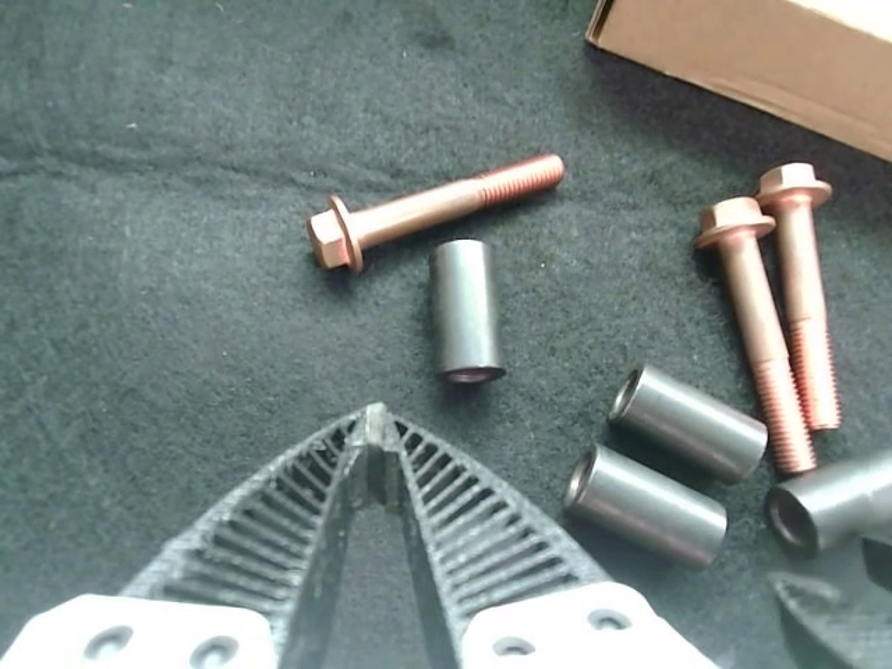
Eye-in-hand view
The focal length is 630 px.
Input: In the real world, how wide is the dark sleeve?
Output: 0.016 meters
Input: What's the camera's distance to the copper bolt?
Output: 0.162 meters
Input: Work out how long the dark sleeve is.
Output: 0.036 meters
